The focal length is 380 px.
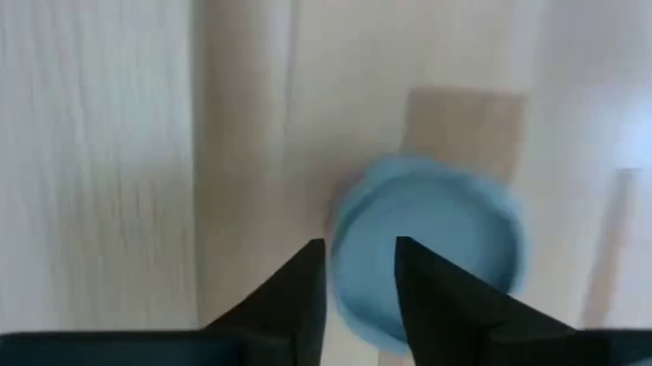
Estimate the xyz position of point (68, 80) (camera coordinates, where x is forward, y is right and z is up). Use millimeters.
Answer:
(89, -61, 24)

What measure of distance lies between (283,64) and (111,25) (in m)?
0.056

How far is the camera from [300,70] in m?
0.133

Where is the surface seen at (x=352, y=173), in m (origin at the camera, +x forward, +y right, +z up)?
(0.141, 0.010, 0.003)

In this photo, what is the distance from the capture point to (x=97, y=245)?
0.319 feet

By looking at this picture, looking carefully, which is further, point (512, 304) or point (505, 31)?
point (505, 31)

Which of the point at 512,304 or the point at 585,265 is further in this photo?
the point at 585,265

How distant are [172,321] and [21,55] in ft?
0.245

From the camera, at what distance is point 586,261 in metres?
0.157

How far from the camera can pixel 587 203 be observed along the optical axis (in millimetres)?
151

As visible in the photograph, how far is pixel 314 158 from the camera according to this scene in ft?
0.456

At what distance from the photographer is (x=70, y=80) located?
8.9 cm

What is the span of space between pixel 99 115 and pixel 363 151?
8.4 cm

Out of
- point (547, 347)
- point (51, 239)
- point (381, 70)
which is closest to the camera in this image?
point (547, 347)

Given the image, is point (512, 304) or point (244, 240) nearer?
point (512, 304)

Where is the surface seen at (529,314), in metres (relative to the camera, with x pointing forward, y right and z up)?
(0.063, 0.034, -0.022)

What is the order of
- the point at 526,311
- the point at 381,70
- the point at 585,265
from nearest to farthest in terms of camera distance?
1. the point at 526,311
2. the point at 381,70
3. the point at 585,265

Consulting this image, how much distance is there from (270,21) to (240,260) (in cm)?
8.6

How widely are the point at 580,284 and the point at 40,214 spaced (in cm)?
19.3

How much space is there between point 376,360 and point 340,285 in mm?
50

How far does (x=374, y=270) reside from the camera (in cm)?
13.3

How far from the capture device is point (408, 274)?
3.56 inches

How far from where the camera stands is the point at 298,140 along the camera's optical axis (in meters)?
0.137
